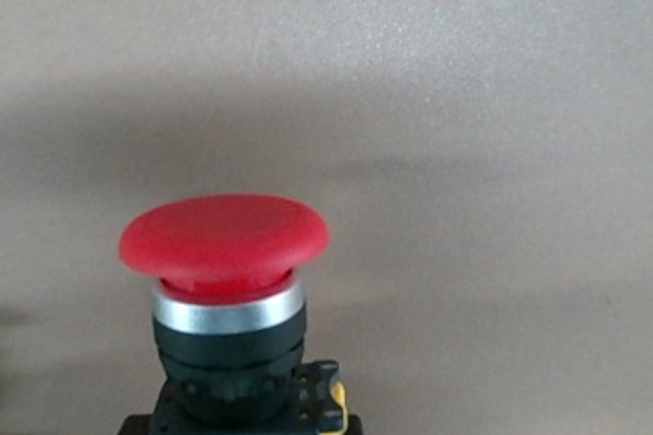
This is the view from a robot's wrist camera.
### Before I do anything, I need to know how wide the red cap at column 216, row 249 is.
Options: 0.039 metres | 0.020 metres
0.039 metres

